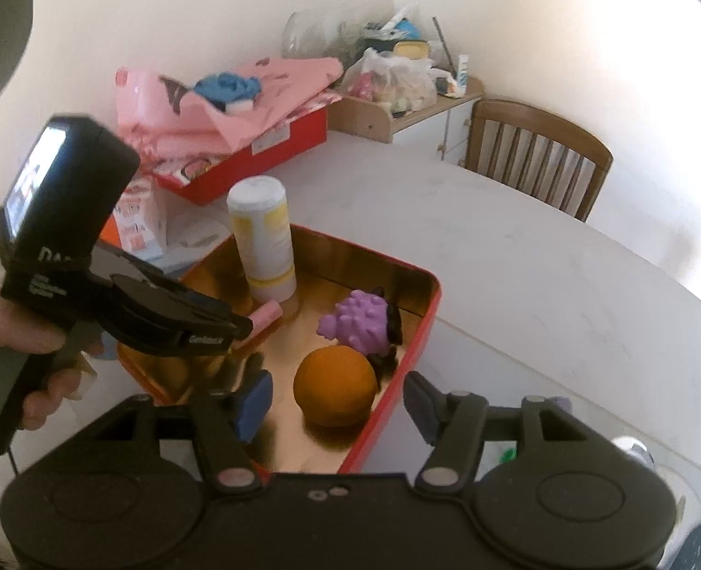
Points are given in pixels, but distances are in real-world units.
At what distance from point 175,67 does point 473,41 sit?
2.869 feet

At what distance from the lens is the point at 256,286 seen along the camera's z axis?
28.9 cm

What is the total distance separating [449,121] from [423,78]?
6.94 inches

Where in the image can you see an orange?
[335,384]

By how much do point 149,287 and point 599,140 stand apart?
1.158 meters

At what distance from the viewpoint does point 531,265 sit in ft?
1.191

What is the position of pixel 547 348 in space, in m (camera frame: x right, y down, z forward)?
(0.186, 0.058, 0.282)

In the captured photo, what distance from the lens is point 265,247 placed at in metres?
0.258

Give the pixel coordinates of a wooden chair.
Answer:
(537,152)

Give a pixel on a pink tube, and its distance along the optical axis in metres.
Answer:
[266,316], 0.281 metres

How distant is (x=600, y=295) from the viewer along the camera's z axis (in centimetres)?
33.0

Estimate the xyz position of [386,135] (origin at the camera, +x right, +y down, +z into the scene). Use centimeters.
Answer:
(6.7, -27.4, 59.0)

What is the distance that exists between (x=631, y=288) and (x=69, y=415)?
0.645m

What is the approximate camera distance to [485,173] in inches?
40.79

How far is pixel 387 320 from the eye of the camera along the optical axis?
0.248m

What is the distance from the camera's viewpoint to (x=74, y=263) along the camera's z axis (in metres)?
0.104

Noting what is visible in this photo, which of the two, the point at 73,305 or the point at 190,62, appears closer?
the point at 73,305

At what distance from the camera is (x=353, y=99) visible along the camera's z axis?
57.9cm

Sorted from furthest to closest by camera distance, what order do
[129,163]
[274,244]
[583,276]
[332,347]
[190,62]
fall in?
[190,62] → [583,276] → [274,244] → [332,347] → [129,163]

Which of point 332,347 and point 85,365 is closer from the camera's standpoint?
point 85,365

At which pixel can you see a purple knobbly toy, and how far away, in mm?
[360, 324], 238 mm
